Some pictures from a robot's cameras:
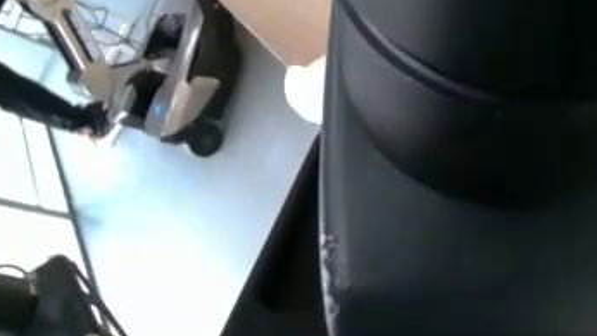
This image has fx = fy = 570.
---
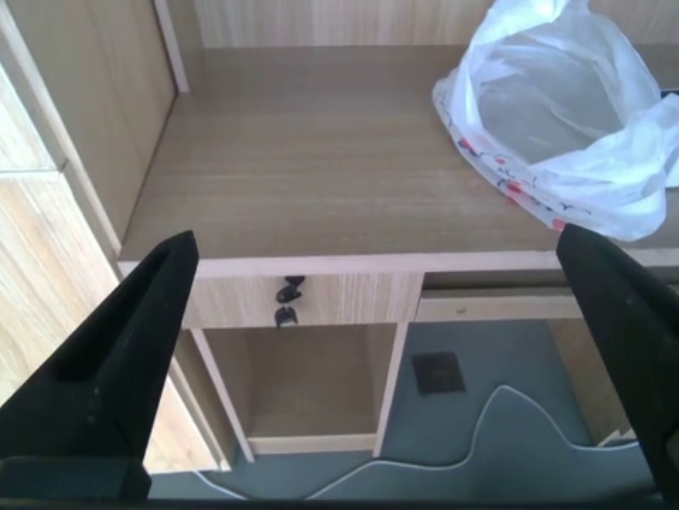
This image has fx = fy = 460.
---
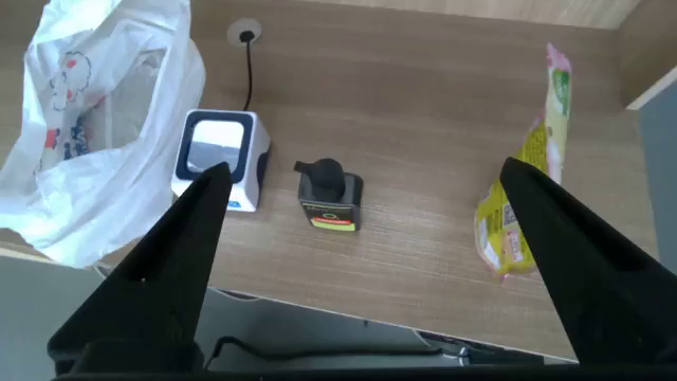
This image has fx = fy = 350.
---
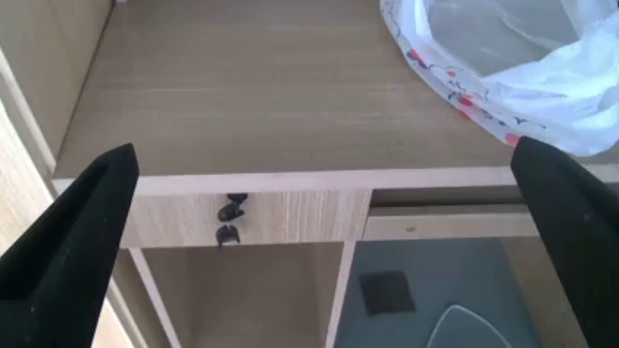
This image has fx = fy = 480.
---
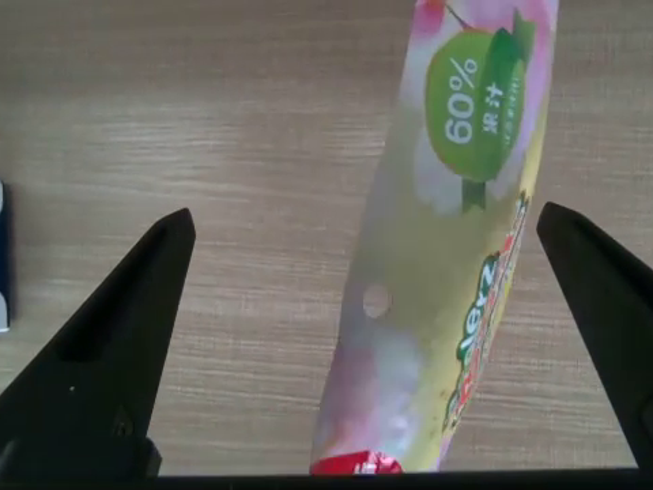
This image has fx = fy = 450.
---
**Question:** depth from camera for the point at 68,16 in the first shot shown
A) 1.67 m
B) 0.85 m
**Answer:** A)

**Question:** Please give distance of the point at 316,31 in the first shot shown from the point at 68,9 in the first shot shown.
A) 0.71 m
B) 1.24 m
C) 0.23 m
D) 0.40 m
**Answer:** B)

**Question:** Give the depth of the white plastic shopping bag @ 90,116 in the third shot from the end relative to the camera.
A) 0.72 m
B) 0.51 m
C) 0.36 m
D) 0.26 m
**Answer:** B)

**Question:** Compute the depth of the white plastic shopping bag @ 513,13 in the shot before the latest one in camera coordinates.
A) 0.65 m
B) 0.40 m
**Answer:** A)

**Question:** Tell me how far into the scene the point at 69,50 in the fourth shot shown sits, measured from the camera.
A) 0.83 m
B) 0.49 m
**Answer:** B)

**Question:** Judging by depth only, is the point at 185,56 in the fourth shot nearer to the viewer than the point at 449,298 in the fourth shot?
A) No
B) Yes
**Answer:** B)

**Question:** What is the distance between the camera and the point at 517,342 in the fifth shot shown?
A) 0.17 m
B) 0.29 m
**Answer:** B)

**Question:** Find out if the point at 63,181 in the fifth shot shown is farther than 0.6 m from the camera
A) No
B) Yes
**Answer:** A)

